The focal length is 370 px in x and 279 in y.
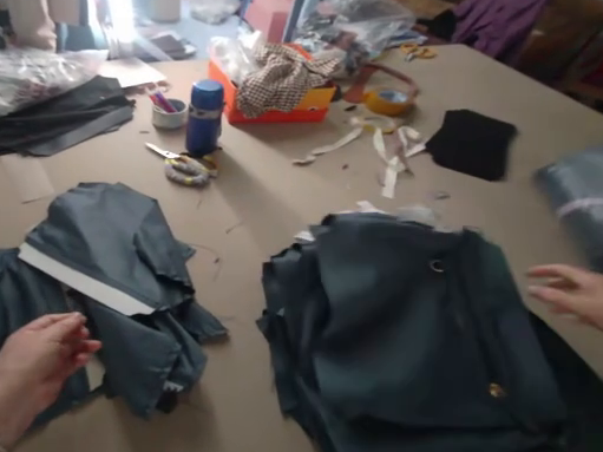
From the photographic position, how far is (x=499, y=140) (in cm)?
112.4

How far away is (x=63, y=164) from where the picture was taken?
0.649 metres

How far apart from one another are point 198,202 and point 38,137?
396mm

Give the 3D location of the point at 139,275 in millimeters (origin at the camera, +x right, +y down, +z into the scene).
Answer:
(-232, 97, 502)

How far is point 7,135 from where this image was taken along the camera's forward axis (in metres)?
0.637

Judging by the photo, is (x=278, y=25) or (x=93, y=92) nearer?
(x=93, y=92)

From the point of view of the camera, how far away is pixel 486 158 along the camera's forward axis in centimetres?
103.3

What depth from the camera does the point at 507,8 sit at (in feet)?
6.097

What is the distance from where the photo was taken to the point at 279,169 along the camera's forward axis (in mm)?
802

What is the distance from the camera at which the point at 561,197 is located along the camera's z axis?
2.971 ft

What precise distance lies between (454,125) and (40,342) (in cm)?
116.6

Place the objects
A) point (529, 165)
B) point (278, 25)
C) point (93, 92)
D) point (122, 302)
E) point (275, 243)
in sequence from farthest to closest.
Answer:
point (278, 25) → point (529, 165) → point (93, 92) → point (275, 243) → point (122, 302)

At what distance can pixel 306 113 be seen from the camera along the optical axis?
0.920 m

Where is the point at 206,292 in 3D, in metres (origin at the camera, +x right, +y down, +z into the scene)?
(-0.148, 0.136, 0.563)

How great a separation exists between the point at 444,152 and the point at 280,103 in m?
0.446

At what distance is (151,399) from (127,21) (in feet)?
3.634

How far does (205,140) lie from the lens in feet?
2.382

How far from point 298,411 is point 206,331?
0.162 m

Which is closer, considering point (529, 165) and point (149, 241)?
point (149, 241)

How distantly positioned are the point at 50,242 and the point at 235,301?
0.318 metres

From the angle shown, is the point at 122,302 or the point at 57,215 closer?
the point at 122,302

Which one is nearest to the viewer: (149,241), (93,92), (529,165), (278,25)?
(149,241)

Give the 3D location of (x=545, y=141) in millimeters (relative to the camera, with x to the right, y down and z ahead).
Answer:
(642, -316, 1185)
